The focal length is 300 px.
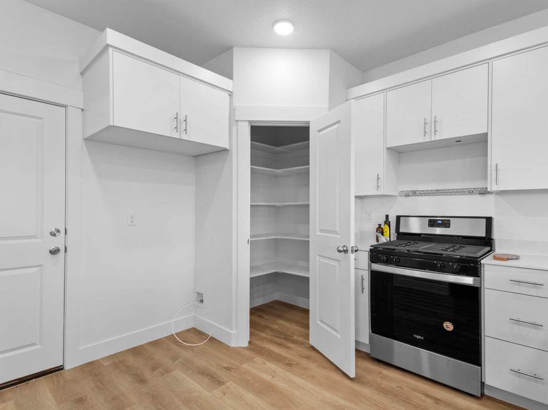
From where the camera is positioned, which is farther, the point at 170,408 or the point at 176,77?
the point at 176,77

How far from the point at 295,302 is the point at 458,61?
313cm

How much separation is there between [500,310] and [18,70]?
3.67 meters

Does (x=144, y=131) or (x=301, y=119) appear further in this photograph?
(x=301, y=119)

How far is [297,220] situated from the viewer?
3.93 m

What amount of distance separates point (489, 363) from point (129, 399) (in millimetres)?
2375

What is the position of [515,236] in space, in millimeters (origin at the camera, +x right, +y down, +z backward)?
(1882, 248, -2308)

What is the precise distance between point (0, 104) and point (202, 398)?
242cm

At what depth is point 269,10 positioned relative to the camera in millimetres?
2334

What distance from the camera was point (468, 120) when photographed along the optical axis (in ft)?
7.51

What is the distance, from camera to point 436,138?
8.03ft

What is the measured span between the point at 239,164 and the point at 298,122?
67 centimetres

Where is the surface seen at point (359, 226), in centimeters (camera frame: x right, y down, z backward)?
(91, 22, -319)

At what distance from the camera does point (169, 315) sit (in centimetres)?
303

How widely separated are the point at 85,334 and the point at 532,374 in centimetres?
316

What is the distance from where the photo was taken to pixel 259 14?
7.79 ft

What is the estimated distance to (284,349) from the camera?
271cm

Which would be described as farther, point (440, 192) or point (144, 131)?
point (440, 192)

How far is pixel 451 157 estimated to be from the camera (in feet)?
8.70

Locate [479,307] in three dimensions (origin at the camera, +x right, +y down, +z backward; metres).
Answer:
(1.37, 0.68, -1.98)

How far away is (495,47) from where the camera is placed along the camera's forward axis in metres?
2.16
